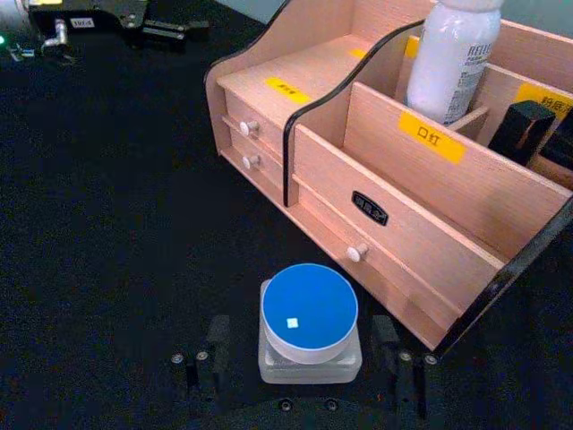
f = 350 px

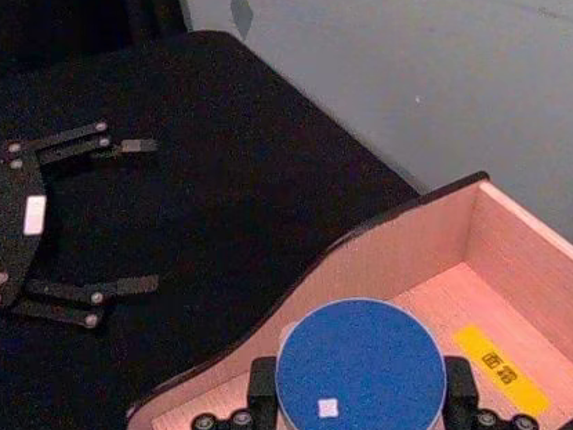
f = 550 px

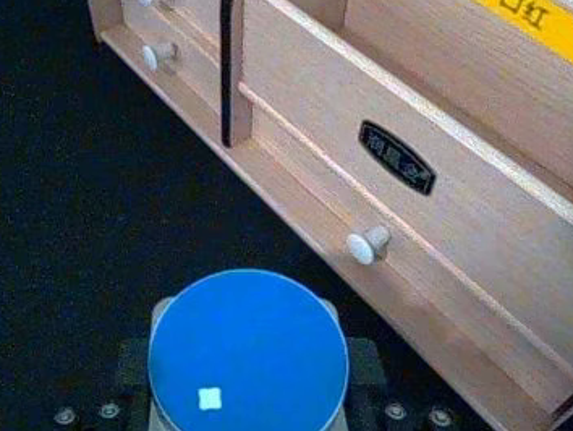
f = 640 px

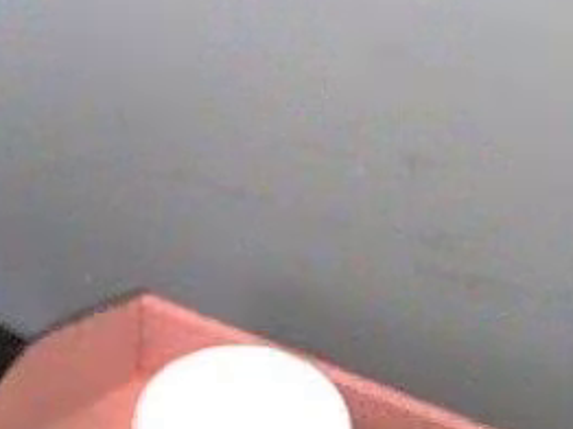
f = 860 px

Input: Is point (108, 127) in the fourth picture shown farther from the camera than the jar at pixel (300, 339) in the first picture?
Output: Yep
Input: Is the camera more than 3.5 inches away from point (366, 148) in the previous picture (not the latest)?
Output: Yep
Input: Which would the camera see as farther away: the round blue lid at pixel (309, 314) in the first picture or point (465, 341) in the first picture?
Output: Point (465, 341) in the first picture
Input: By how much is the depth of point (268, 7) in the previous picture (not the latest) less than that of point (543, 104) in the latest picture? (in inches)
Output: 8.5 inches
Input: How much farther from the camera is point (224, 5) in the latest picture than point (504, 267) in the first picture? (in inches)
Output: 14.3 inches
